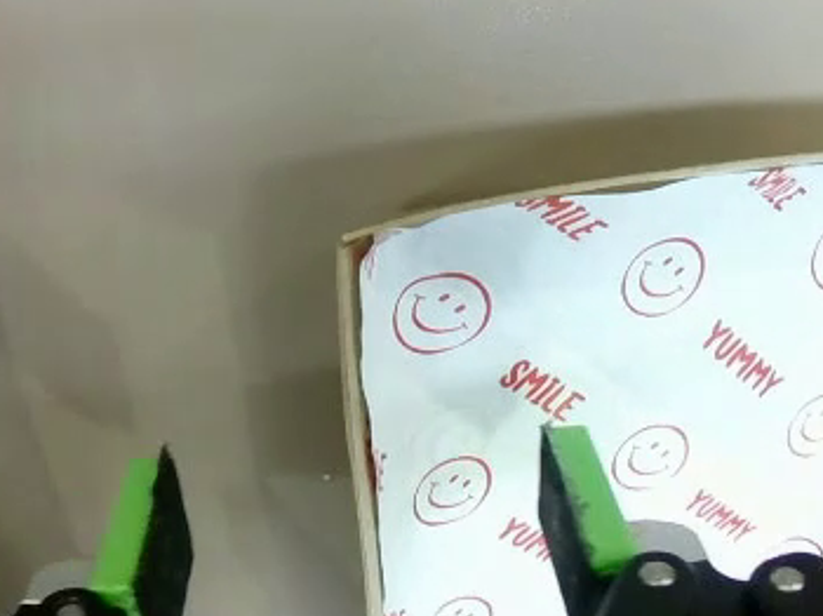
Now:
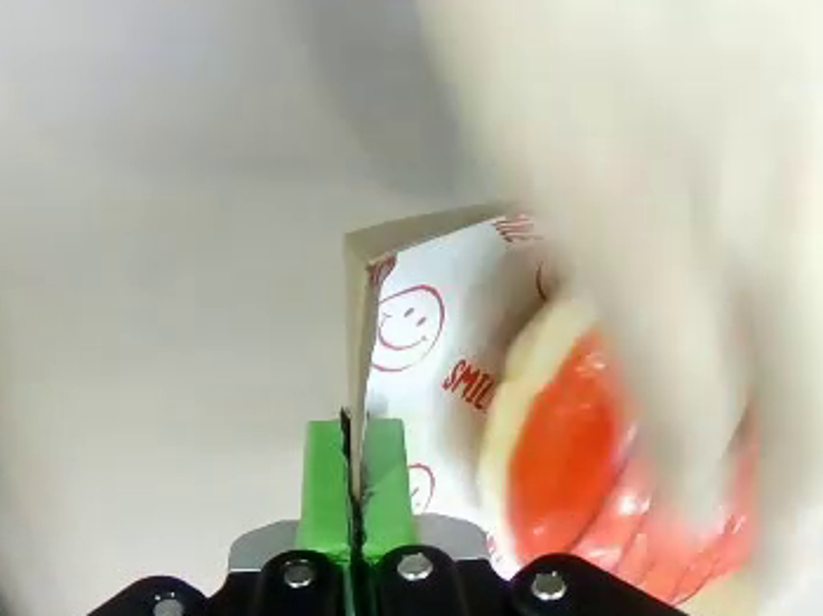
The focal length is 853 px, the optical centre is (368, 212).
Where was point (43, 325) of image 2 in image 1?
out of view
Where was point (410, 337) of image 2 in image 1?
moved
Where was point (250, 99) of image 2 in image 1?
out of view
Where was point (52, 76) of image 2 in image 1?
out of view
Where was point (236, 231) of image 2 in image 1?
out of view
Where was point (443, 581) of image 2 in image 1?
on the gripper
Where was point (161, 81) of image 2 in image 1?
out of view
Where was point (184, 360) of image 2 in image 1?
out of view
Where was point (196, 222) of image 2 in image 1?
out of view
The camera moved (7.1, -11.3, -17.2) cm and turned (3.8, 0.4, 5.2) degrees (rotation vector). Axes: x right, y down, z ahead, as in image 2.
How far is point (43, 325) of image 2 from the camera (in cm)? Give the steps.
In image 1: out of view, so can't triangulate
Estimated depth ≈ 30.4 cm
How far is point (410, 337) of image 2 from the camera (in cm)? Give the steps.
In image 1: it moved, so can't triangulate
Estimated depth ≈ 15.8 cm
